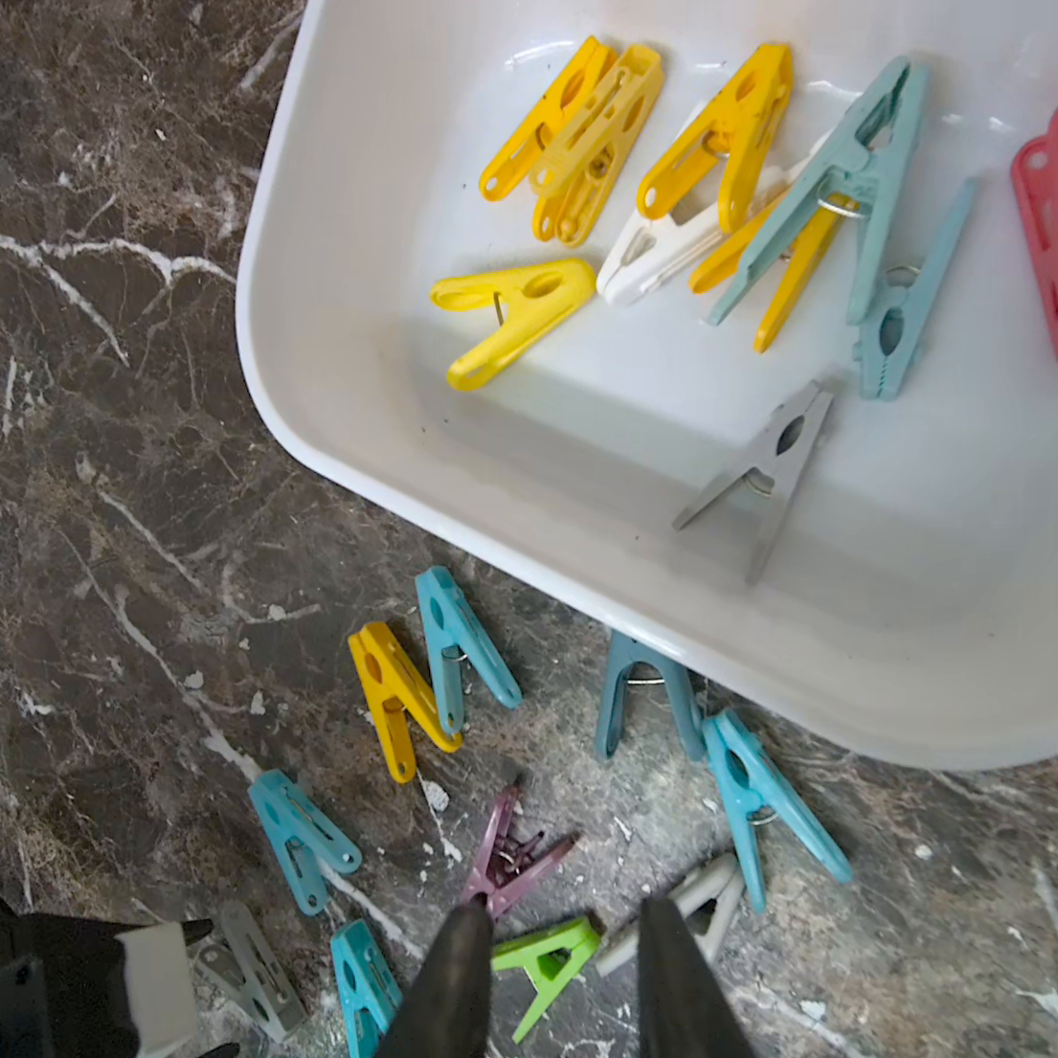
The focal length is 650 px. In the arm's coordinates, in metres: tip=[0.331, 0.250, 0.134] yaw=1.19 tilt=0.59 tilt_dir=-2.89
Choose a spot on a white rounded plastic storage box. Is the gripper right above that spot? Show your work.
White rounded plastic storage box: at (1038, 520)
Spot straight below the gripper: (695, 753)
Gap right in the picture ~ 0.088 m
Gap up in the picture ~ 0.064 m
Picture right, in the arm's axes = (cos(yaw), sin(yaw)) = (cos(1.19), sin(1.19)) = (0.372, 0.928)
Picture up, in the arm's axes = (-sin(yaw), cos(yaw)) = (-0.928, 0.372)
Move = gap right * picture right + gap up * picture up = 0.088 * (0.372, 0.928) + 0.064 * (-0.928, 0.372) = (-0.027, 0.105) m
New position = tip + move = (0.331, 0.250) + (-0.027, 0.105) = (0.304, 0.355) m
Length of the move = sqrt((-0.027)**2 + 0.105**2) = 0.108 m
Lined up (within 0.02 m)? 0.108 >= 0.02, so no
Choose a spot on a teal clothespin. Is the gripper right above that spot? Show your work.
Teal clothespin: at (751, 783)
Spot straight below the gripper: (695, 753)
Gap right in the picture ~ 0.016 m
Gap up in the picture ~ -0.008 m
Picture right, in the arm's axes = (cos(yaw), sin(yaw)) = (cos(1.19), sin(1.19)) = (0.372, 0.928)
Picture up, in the arm's axes = (-sin(yaw), cos(yaw)) = (-0.928, 0.372)
Move = gap right * picture right + gap up * picture up = 0.016 * (0.372, 0.928) + (-0.008) * (-0.928, 0.372) = (0.013, 0.012) m
New position = tip + move = (0.331, 0.250) + (0.013, 0.012) = (0.344, 0.262) m
Length of the move = sqrt(0.013**2 + 0.012**2) = 0.018 m
Lined up (within 0.02 m)? 0.018 < 0.02, so yes
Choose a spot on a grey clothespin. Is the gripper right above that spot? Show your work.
Grey clothespin: at (776, 452)
Spot straight below the gripper: (695, 753)
Gap right in the picture ~ 0.022 m
Gap up in the picture ~ 0.084 m
Picture right, in the arm's axes = (cos(yaw), sin(yaw)) = (cos(1.19), sin(1.19)) = (0.372, 0.928)
Picture up, in the arm's axes = (-sin(yaw), cos(yaw)) = (-0.928, 0.372)
Move = gap right * picture right + gap up * picture up = 0.022 * (0.372, 0.928) + 0.084 * (-0.928, 0.372) = (-0.070, 0.052) m
New position = tip + move = (0.331, 0.250) + (-0.070, 0.052) = (0.261, 0.302) m
Length of the move = sqrt((-0.070)**2 + 0.052**2) = 0.087 m
Lined up (within 0.02 m)? 0.087 >= 0.02, so no
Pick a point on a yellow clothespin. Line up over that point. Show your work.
Yellow clothespin: at (540, 293)
Spot straight below the gripper: (695, 753)
Gap right in the picture ~ -0.051 m
Gap up in the picture ~ 0.137 m
Picture right, in the arm's axes = (cos(yaw), sin(yaw)) = (cos(1.19), sin(1.19)) = (0.372, 0.928)
Picture up, in the arm's axes = (-sin(yaw), cos(yaw)) = (-0.928, 0.372)
Move = gap right * picture right + gap up * picture up = -0.051 * (0.372, 0.928) + 0.137 * (-0.928, 0.372) = (-0.146, 0.004) m
New position = tip + move = (0.331, 0.250) + (-0.146, 0.004) = (0.185, 0.254) m
Length of the move = sqrt((-0.146)**2 + 0.004**2) = 0.146 m
Lined up before the move (within 0.02 m)? 0.146 >= 0.02, so no
